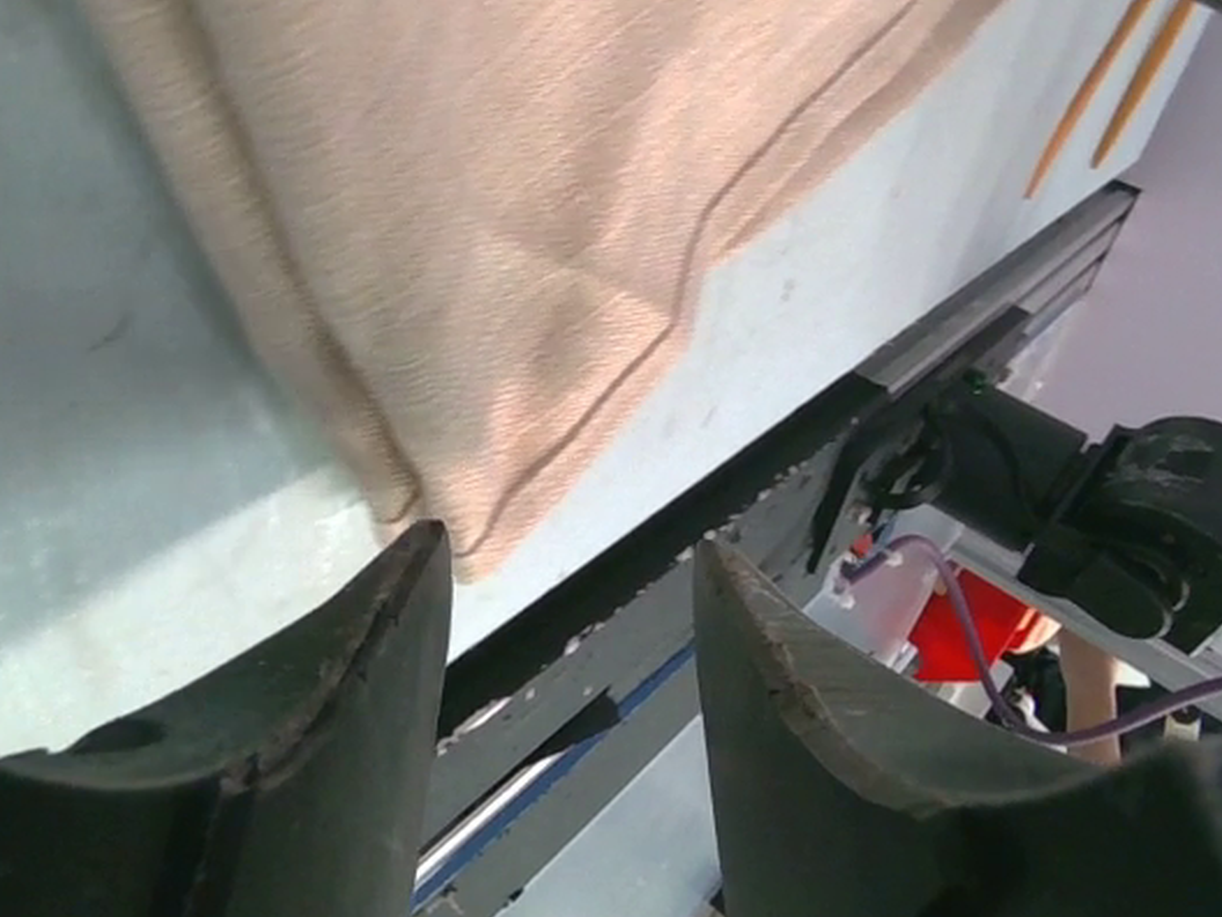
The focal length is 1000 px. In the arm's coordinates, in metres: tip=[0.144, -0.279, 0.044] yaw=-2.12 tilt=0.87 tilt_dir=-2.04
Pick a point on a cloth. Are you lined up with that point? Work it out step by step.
Cloth: pixel (498, 89)
Spot straight below the gripper: (442, 473)
Gap right in the image ~ 0.025 m
Gap up in the image ~ 0.055 m
Image right, in the arm's axes = (cos(yaw), sin(yaw)) = (cos(-2.12), sin(-2.12)) = (-0.522, -0.853)
Image up, in the arm's axes = (-sin(yaw), cos(yaw)) = (0.853, -0.522)
Move = gap right * image right + gap up * image up = 0.025 * (-0.522, -0.853) + 0.055 * (0.853, -0.522) = (0.034, -0.050) m
Target = tip + move = (0.144, -0.279) + (0.034, -0.050) = (0.178, -0.329) m
Length of the move = sqrt(0.034**2 + (-0.050)**2) = 0.060 m
Lined up (within 0.02 m)? 0.060 >= 0.02, so no
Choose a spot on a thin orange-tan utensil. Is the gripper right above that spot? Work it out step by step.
Thin orange-tan utensil: pixel (1063, 130)
Spot straight below the gripper: (442, 473)
Gap right in the image ~ 0.350 m
Gap up in the image ~ -0.093 m (as if seen from straight overhead; perspective puts the point's pixel above the landing spot)
Image right, in the arm's axes = (cos(yaw), sin(yaw)) = (cos(-2.12), sin(-2.12)) = (-0.522, -0.853)
Image up, in the arm's axes = (-sin(yaw), cos(yaw)) = (0.853, -0.522)
Move = gap right * image right + gap up * image up = 0.350 * (-0.522, -0.853) + (-0.093) * (0.853, -0.522) = (-0.262, -0.250) m
Target = tip + move = (0.144, -0.279) + (-0.262, -0.250) = (-0.118, -0.529) m
Length of the move = sqrt((-0.262)**2 + (-0.250)**2) = 0.362 m
Lined up (within 0.02 m)? 0.362 >= 0.02, so no
